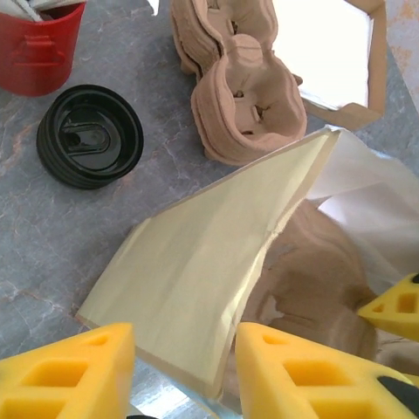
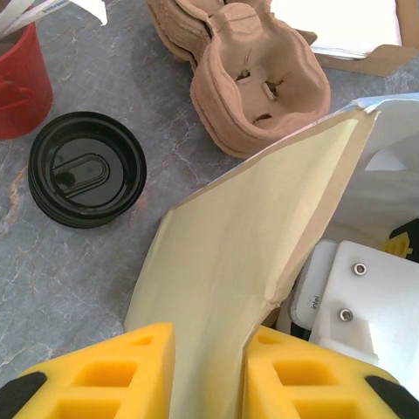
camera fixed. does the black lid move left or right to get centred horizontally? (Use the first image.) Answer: right
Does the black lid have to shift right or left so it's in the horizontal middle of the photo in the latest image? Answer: right
